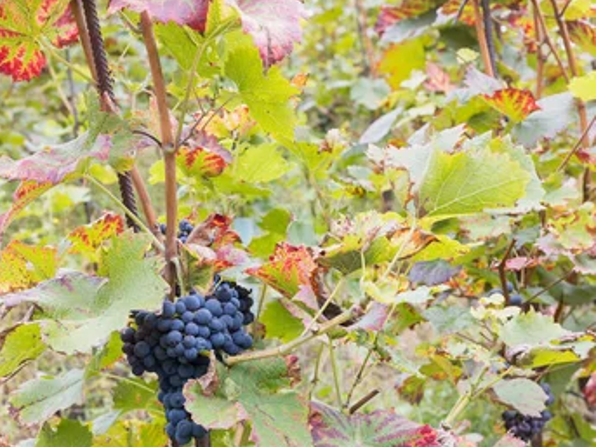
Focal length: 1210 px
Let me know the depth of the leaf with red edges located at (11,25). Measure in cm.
The leaf with red edges located at (11,25) sits about 104.2 centimetres away.
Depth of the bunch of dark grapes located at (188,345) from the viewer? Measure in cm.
About 101.9 centimetres.
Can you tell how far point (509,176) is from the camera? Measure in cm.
Point (509,176) sits about 102.1 centimetres away.
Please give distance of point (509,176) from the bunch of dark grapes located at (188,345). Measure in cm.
The distance is about 30.7 centimetres.
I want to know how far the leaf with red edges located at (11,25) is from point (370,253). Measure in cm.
Estimated: 36.8 centimetres.
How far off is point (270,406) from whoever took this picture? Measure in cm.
Around 104.5 centimetres.
